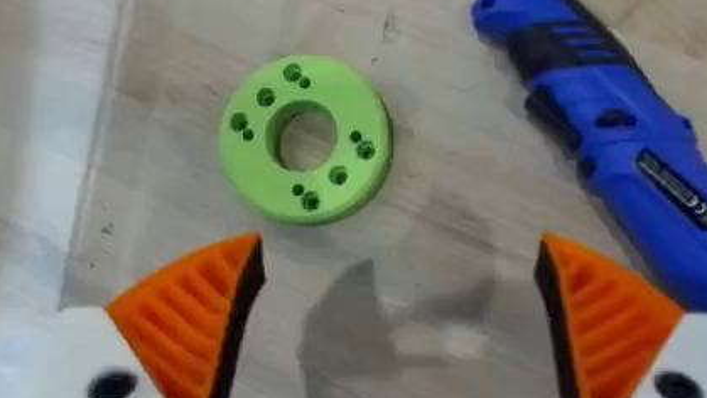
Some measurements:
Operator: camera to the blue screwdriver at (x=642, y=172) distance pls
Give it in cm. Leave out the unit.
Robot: 26.9
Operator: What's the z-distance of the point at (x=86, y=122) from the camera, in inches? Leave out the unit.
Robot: 14.3
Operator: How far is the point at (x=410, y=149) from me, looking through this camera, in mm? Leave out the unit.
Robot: 329
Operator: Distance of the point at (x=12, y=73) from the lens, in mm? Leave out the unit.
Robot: 375
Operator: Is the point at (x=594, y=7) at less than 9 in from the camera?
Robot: No.
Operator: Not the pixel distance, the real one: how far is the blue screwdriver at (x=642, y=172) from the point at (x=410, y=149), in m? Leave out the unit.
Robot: 0.115
